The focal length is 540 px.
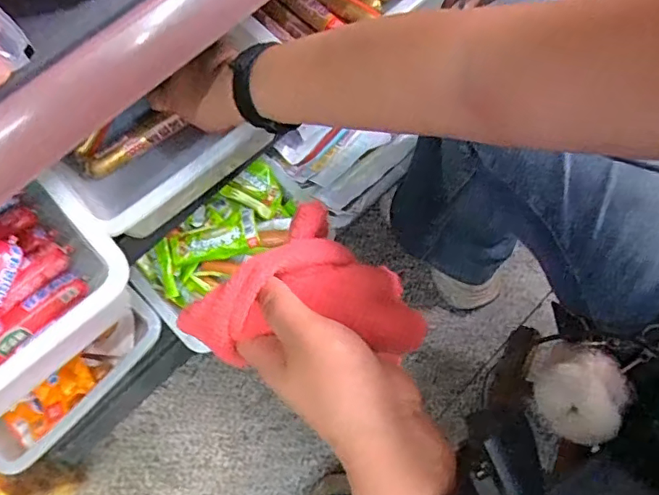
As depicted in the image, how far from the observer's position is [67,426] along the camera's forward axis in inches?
25.22

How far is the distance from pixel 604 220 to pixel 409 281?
0.471 metres

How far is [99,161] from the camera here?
549 mm

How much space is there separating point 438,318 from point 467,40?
0.638m

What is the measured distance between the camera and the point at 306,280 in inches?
12.94

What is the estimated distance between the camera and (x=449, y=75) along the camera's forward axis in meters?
0.307

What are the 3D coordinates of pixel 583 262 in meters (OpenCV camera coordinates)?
(0.234, 0.014, 0.494)

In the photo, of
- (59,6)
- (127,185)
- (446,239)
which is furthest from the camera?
(446,239)

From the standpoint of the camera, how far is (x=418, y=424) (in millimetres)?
281

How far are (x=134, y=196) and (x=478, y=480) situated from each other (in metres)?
0.448

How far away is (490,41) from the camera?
0.289 metres

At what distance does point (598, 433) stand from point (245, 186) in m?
0.473

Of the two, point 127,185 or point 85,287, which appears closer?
point 85,287

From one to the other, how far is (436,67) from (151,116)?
0.356 meters

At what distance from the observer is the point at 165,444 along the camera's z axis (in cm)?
81.4

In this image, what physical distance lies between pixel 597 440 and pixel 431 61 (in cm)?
38.2

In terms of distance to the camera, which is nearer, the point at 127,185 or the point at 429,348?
the point at 127,185

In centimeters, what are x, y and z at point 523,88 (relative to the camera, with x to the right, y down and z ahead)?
(10.5, -8.6, 29.1)

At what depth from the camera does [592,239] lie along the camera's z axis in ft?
1.556

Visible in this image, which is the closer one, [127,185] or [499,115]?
[499,115]

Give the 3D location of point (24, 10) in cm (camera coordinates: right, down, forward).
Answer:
(-19.7, -15.3, 34.7)

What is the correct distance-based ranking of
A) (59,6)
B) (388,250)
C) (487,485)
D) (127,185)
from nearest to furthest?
1. (487,485)
2. (59,6)
3. (127,185)
4. (388,250)

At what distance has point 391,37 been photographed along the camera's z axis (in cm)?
32.8
